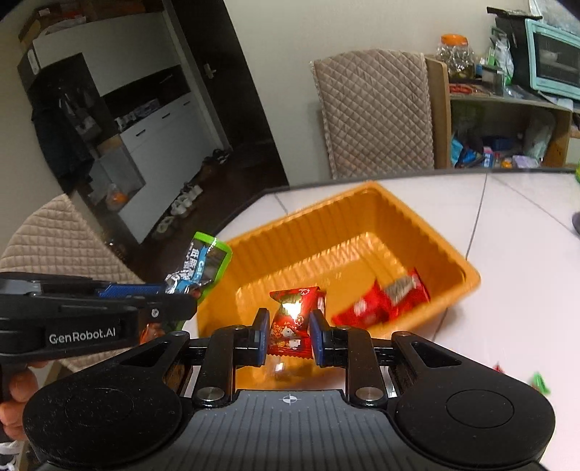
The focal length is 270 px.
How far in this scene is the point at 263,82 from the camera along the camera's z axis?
1.100 metres

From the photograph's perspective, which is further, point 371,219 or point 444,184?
point 444,184

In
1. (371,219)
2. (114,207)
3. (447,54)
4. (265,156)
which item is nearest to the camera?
(371,219)

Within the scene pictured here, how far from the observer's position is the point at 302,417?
5.0 centimetres

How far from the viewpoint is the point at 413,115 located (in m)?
0.853

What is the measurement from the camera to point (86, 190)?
1704 mm

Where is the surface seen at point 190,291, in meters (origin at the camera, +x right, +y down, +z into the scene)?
(-0.071, 0.030, 0.183)

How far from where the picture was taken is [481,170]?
16.68 inches

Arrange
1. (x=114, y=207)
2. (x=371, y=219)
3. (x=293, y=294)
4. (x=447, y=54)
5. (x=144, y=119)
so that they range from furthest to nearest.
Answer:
(x=144, y=119) > (x=114, y=207) > (x=447, y=54) > (x=371, y=219) > (x=293, y=294)

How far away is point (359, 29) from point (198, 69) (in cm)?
231.1

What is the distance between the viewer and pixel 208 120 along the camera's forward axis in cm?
269.4

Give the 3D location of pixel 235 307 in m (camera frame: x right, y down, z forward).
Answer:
(-0.073, 0.077, 0.353)

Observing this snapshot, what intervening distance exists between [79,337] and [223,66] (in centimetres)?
307.2

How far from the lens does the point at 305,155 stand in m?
1.369

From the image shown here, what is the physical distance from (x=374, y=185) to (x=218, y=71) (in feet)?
9.449

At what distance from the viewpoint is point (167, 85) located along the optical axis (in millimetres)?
2171

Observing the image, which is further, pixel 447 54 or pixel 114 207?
pixel 114 207

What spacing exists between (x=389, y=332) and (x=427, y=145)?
3.175 ft

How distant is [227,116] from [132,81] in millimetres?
1233

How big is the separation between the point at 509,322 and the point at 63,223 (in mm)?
1057

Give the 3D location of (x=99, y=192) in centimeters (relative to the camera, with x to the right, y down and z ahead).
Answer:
(-158.6, -48.0, 180.1)

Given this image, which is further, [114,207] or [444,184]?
[114,207]

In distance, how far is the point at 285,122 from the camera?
124.6cm
